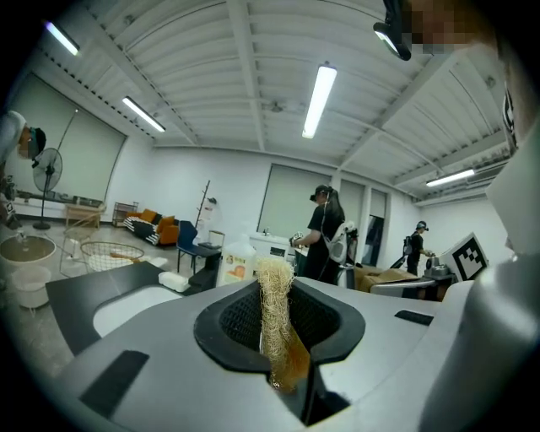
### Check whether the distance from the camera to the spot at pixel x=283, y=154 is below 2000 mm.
no

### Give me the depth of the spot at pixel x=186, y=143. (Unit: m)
Somewhere near 2.927 m.

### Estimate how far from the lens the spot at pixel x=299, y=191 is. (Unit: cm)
It's about 313.0 cm away.

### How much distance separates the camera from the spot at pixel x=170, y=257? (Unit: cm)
That's 194.6 cm.

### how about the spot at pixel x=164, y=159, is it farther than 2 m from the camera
yes

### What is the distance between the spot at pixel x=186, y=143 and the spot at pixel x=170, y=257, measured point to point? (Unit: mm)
It's about 3036 mm.

